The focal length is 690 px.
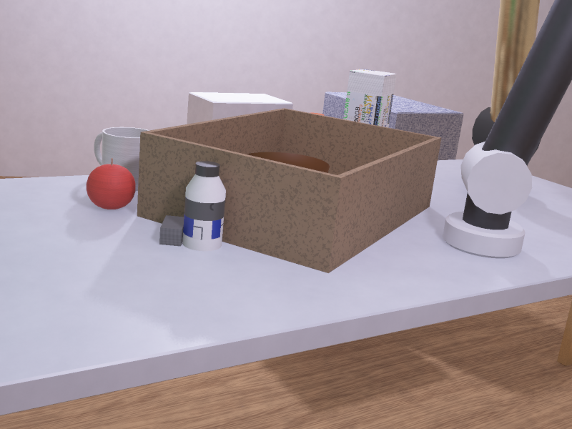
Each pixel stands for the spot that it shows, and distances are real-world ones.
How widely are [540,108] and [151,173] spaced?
52.6 cm

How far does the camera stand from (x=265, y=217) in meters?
0.866

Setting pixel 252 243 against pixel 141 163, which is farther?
pixel 141 163

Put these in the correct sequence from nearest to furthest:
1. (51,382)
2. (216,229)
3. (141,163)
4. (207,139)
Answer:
1. (51,382)
2. (216,229)
3. (141,163)
4. (207,139)

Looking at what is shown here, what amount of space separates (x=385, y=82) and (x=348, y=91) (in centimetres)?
6.8

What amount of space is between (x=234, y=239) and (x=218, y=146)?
24.7 cm

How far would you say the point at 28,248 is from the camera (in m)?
0.816

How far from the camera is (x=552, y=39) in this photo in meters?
0.890

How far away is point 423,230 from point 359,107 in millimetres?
309

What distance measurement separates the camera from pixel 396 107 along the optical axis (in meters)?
2.602

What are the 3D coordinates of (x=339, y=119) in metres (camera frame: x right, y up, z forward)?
(0.095, 0.167, 1.216)

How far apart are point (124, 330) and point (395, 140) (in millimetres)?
668

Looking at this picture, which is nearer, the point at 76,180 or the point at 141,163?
the point at 141,163

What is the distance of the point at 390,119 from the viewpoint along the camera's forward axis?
2511mm

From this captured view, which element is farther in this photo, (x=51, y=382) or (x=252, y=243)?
(x=252, y=243)

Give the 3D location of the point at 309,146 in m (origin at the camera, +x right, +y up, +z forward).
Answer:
(0.044, 0.123, 1.256)

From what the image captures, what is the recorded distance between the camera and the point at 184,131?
100.8 cm

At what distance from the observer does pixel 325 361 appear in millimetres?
2440

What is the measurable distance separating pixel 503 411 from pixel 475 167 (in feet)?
5.115

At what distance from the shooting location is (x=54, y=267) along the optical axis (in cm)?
77.2

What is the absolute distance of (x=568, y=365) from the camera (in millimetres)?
2601

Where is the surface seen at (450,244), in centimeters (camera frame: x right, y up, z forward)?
(23.3, -4.2, 98.2)

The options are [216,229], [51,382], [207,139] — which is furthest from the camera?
[207,139]
